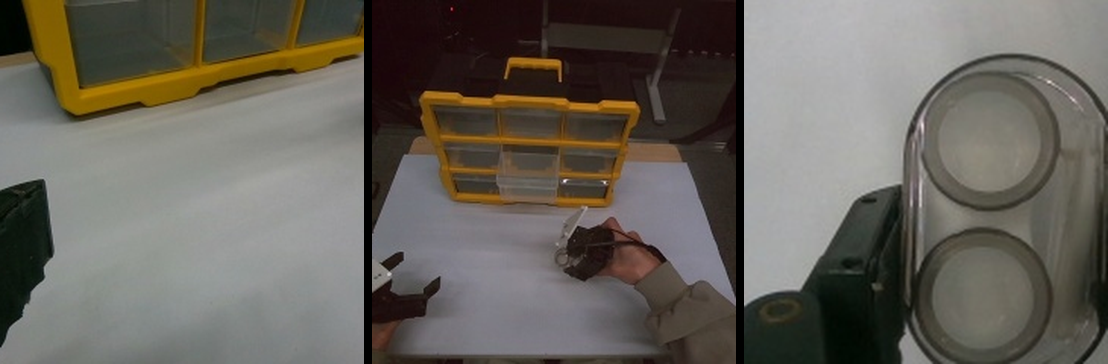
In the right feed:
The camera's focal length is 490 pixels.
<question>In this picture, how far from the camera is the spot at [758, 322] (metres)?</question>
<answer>0.067</answer>
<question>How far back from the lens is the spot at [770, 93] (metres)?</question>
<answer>0.172</answer>
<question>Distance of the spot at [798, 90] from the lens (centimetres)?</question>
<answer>17.2</answer>
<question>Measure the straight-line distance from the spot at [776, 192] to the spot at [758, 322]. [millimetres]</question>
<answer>106</answer>
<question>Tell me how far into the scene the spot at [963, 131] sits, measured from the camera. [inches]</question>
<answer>3.1</answer>
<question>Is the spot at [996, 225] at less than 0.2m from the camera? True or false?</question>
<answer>True</answer>
